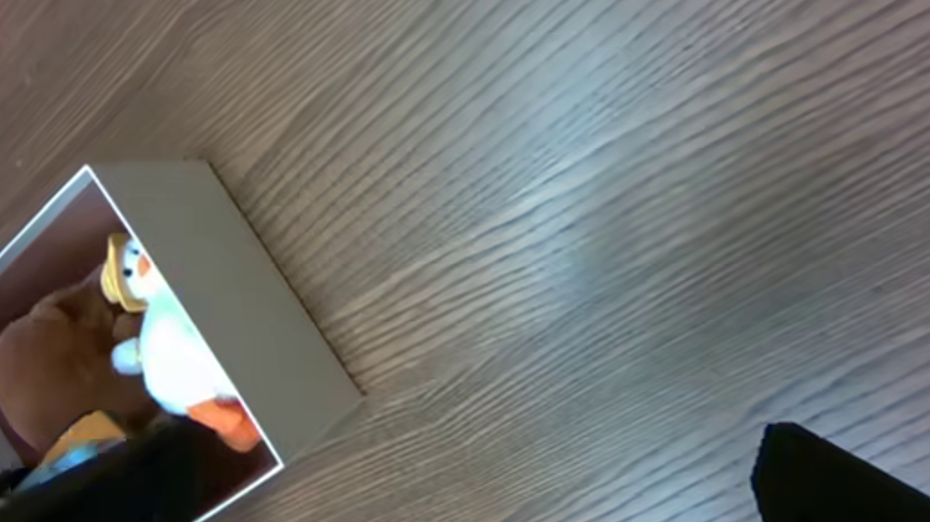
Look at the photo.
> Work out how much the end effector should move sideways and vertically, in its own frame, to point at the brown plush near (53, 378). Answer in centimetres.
Aligning the claw with the brown plush near (53, 378) in the end effector's frame takes 26.1 cm left and 15.8 cm down.
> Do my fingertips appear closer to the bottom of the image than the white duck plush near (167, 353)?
Yes.
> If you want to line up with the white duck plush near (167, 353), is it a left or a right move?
Hmm, left.
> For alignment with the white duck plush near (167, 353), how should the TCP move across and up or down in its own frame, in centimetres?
The gripper should go 17.6 cm left and 12.9 cm down.
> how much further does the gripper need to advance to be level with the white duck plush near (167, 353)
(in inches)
Still 8.2 in.
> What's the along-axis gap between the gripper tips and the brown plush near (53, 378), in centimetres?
22.2 cm along the approach axis.
